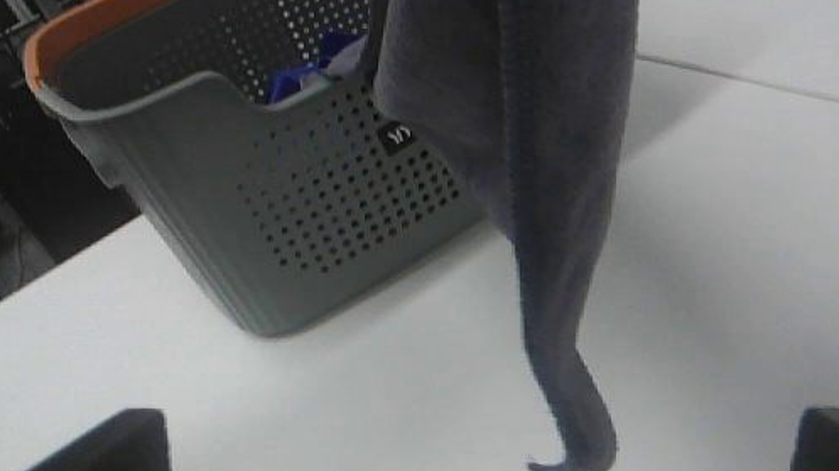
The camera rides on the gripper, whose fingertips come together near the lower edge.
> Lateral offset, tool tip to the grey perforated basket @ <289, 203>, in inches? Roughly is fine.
left 4 in
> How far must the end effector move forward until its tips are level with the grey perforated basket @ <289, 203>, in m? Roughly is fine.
0.38 m
